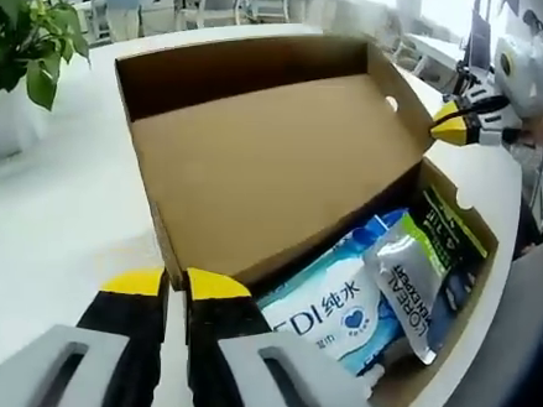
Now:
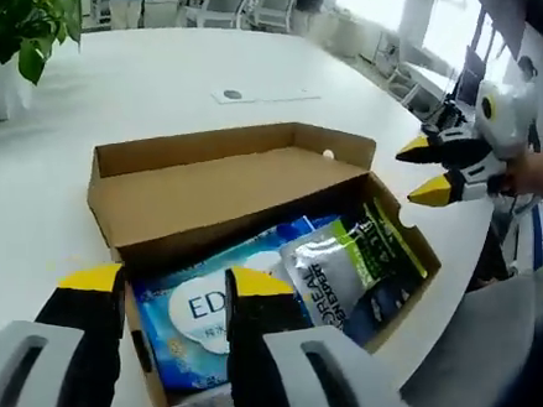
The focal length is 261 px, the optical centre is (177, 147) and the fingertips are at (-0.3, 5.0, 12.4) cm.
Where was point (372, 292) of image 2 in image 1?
[446, 282]
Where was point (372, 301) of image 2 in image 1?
[447, 291]
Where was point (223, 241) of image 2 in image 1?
[301, 259]
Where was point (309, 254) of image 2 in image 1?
[389, 255]
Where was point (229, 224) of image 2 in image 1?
[309, 241]
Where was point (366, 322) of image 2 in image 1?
[445, 313]
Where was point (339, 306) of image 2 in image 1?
[422, 304]
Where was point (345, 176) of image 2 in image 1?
[403, 165]
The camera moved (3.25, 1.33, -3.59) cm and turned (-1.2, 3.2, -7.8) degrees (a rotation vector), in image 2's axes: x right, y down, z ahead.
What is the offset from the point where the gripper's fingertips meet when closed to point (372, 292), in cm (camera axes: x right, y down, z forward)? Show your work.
In image 1: (446, 282)
Lens distortion: too large to triangulate
Depth: about 15.3 cm
Right of the camera: about 17.1 cm
Down from the camera: about 12.6 cm
Offset = (right, down, depth) - fingertips = (17.1, 12.6, 15.3) - (-0.3, 5.0, 12.4) = (17.4, 7.6, 2.9) cm
Between the fingers? no
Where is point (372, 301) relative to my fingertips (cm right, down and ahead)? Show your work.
In image 1: (447, 291)
Lens distortion: too large to triangulate
Depth: about 14.7 cm
Right of the camera: about 16.8 cm
Down from the camera: about 13.2 cm
Offset = (right, down, depth) - fingertips = (16.8, 13.2, 14.7) - (-0.3, 5.0, 12.4) = (17.1, 8.2, 2.3) cm
Between the fingers? no
